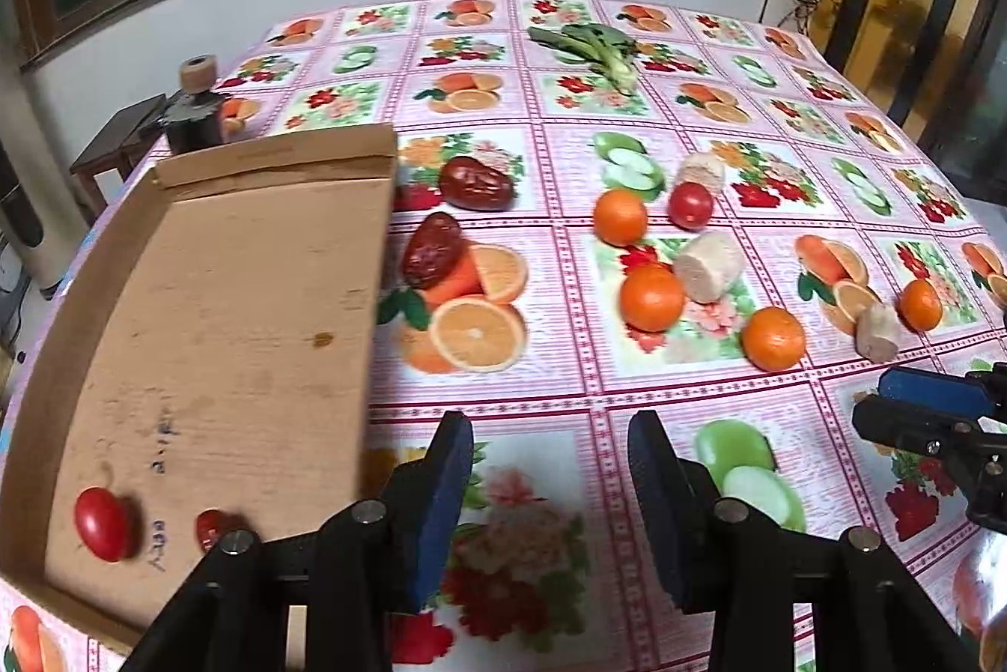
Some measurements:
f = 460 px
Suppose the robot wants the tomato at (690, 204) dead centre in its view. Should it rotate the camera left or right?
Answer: Right.
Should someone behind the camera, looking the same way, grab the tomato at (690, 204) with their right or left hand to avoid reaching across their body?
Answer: Right.
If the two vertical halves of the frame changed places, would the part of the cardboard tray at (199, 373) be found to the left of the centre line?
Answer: No.
